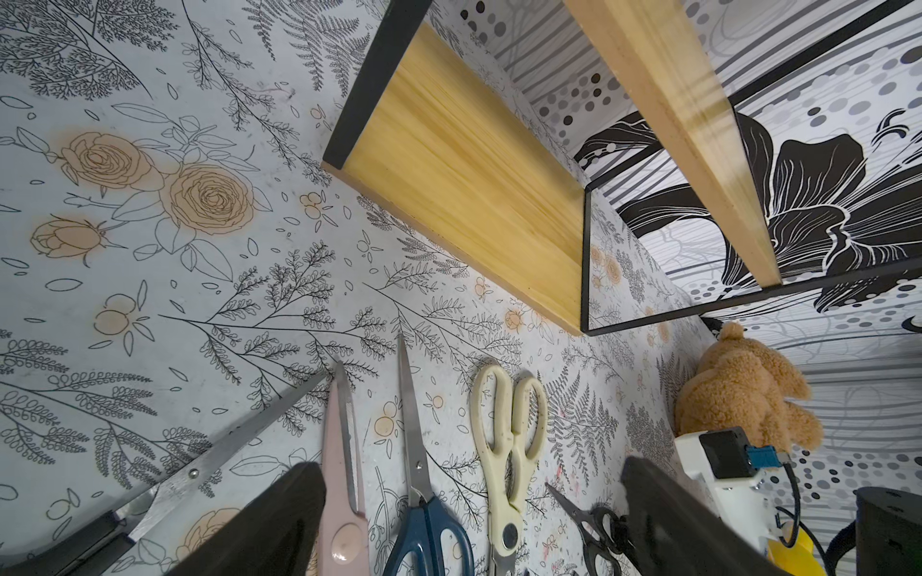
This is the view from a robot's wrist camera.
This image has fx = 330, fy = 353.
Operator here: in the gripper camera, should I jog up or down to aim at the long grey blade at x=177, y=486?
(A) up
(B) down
B
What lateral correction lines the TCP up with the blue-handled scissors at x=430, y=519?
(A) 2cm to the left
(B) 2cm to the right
A
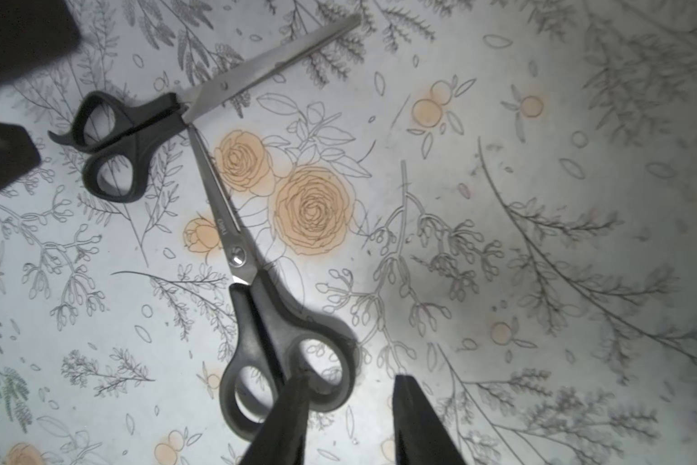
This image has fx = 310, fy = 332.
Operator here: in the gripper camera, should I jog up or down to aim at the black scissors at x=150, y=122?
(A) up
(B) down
A
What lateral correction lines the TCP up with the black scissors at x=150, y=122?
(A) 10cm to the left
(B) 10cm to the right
A
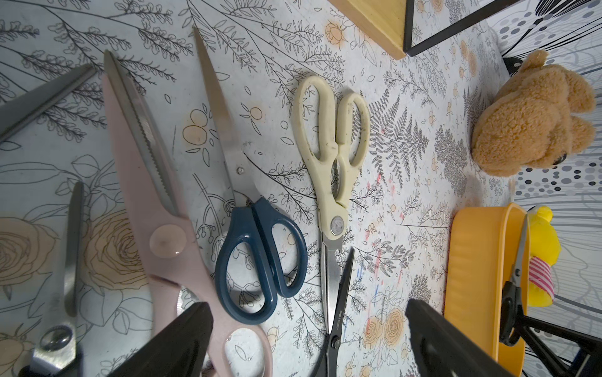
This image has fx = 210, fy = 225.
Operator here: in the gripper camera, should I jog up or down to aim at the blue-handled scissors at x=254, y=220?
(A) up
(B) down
A
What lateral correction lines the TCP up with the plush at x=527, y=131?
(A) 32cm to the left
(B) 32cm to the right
B
